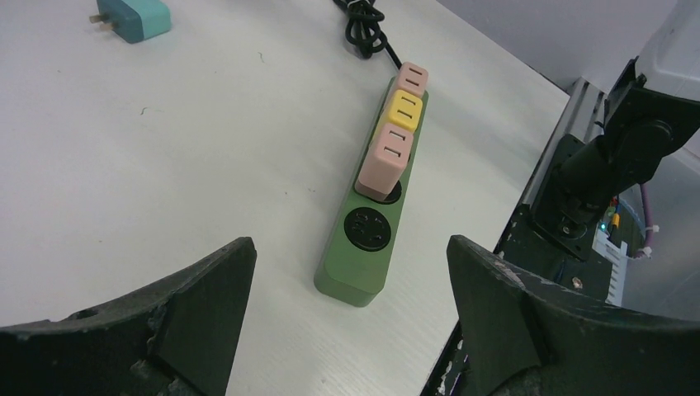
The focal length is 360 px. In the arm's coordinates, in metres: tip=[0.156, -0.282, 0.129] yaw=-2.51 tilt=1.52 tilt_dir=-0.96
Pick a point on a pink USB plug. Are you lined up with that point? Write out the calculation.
Pink USB plug: at (385, 162)
Going straight down, the gripper lands at: (298, 326)
Gap right in the image ~ 0.039 m
Gap up in the image ~ 0.092 m
Image right, in the arm's axes = (cos(yaw), sin(yaw)) = (cos(-2.51), sin(-2.51)) = (-0.807, -0.590)
Image up, in the arm's axes = (-sin(yaw), cos(yaw)) = (0.590, -0.807)
Move = gap right * image right + gap up * image up = 0.039 * (-0.807, -0.590) + 0.092 * (0.590, -0.807) = (0.023, -0.097) m
Goal = tip + move = (0.156, -0.282) + (0.023, -0.097) = (0.179, -0.379) m
Length of the move = sqrt(0.023**2 + (-0.097)**2) = 0.100 m
Lined up (within 0.02 m)? 0.100 >= 0.02, so no
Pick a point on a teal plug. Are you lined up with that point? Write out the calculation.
Teal plug: at (137, 18)
Going straight down, the gripper lands at: (298, 326)
Gap right in the image ~ -0.173 m
Gap up in the image ~ 0.245 m
Image right, in the arm's axes = (cos(yaw), sin(yaw)) = (cos(-2.51), sin(-2.51)) = (-0.807, -0.590)
Image up, in the arm's axes = (-sin(yaw), cos(yaw)) = (0.590, -0.807)
Move = gap right * image right + gap up * image up = -0.173 * (-0.807, -0.590) + 0.245 * (0.590, -0.807) = (0.284, -0.096) m
Goal = tip + move = (0.156, -0.282) + (0.284, -0.096) = (0.440, -0.378) m
Length of the move = sqrt(0.284**2 + (-0.096)**2) = 0.300 m
Lined up (within 0.02 m)? 0.300 >= 0.02, so no
